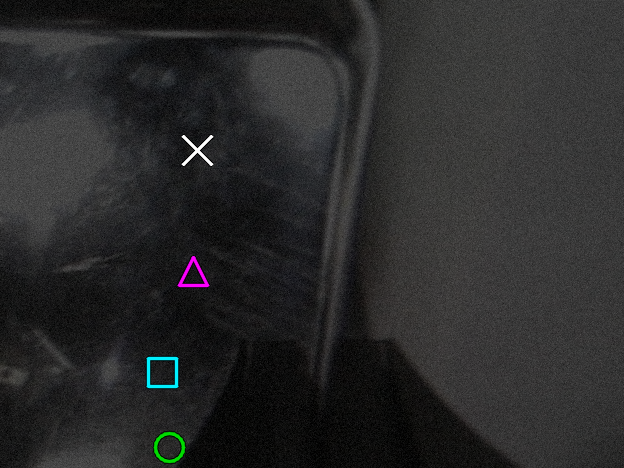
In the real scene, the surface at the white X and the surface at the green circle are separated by 9cm, point to point.
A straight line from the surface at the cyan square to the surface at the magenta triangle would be 3cm long.
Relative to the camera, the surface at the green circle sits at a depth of 17cm.
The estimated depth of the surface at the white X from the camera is 16cm.
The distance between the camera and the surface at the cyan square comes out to 17cm.
